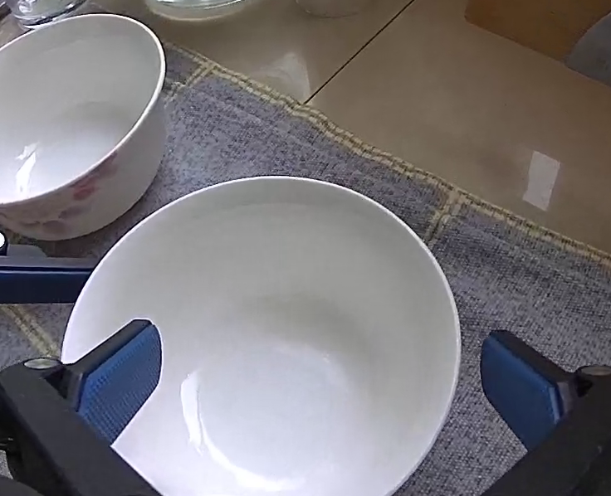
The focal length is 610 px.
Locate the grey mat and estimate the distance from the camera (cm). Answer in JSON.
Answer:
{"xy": [550, 303], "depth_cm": 21.1}

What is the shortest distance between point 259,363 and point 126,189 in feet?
0.316

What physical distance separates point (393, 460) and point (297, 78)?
0.674 ft

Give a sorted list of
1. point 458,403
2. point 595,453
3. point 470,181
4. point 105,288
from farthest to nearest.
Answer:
1. point 470,181
2. point 458,403
3. point 105,288
4. point 595,453

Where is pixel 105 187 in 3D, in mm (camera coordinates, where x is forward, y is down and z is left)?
(221, -22, 74)

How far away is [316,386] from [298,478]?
28mm

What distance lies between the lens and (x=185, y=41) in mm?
320

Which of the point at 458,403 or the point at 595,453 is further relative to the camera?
the point at 458,403

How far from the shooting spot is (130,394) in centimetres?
12.0

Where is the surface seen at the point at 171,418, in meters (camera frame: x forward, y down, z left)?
(0.165, 0.048, 0.037)

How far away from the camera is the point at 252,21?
32.5cm

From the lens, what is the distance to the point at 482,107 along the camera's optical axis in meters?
0.269

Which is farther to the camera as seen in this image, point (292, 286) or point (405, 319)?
point (292, 286)

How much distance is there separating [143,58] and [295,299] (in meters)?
0.131

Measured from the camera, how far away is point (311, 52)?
0.305 meters

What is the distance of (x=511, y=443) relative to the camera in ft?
0.606

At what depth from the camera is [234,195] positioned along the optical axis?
0.191 metres

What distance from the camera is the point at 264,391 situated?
0.573ft
